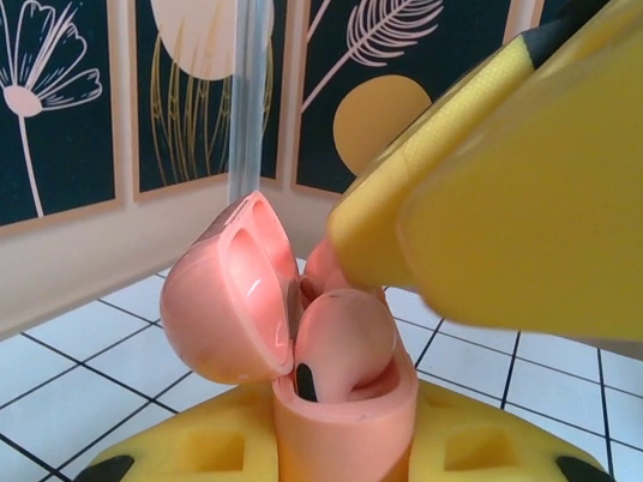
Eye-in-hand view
### Pick the nearer of pixel (330, 392) and pixel (260, 41).
I'd say pixel (330, 392).

### Looking at this photo, would you say the bare metal post located at (250, 61) is nearer to the camera than pixel (583, 365)? Yes or no?
no

### Say the depth of pixel (294, 190).
Depth: 0.866 metres.

### If I'm looking through this camera, how far away is pixel (248, 120)?
0.848 metres from the camera.

### Estimate how far from the lens pixel (46, 1) is.
It's 0.513 metres away.

### Is the separation between pixel (340, 98) and the camera under 1 metre? Yes or no?
yes

